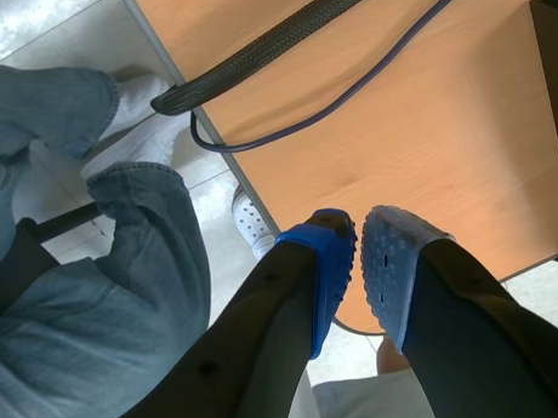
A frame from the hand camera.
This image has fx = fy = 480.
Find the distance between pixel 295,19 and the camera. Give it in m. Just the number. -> 0.29
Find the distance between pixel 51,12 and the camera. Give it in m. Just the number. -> 1.01
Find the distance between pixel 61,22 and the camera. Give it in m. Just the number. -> 1.02
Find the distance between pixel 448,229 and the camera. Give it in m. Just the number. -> 0.39
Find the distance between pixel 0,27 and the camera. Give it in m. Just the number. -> 1.03
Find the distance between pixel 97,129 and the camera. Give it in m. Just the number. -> 0.98
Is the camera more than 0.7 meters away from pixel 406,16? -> No.
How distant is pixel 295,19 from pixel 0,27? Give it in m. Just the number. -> 0.98
